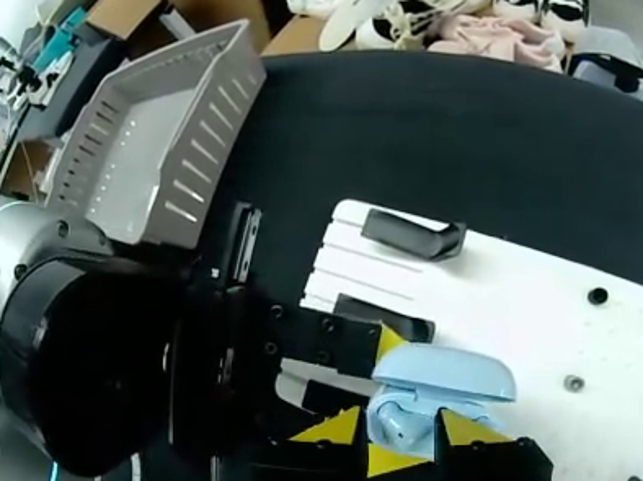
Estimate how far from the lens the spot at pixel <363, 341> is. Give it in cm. Approx. 11.7 cm
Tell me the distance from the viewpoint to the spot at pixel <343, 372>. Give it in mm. Approx. 119 mm
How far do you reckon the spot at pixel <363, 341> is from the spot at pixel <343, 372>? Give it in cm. Approx. 1.4 cm
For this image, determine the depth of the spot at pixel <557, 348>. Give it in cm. Approx. 17.3 cm
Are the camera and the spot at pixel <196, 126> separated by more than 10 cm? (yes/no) Yes
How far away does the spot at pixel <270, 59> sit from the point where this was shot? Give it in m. Approx. 0.384 m
